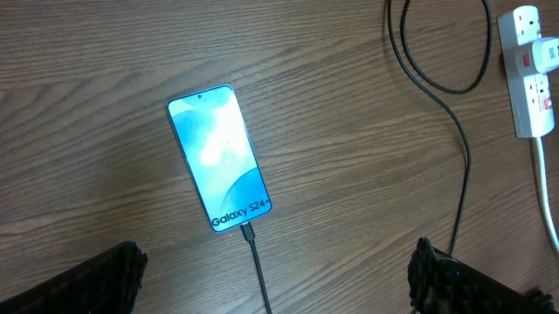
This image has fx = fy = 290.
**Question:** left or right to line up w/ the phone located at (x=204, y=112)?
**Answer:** Left.

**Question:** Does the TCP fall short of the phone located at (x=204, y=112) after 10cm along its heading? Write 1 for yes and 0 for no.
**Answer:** 1

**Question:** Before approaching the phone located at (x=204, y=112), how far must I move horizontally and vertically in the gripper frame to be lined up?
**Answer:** Left 8.3cm, then down 2.1cm.

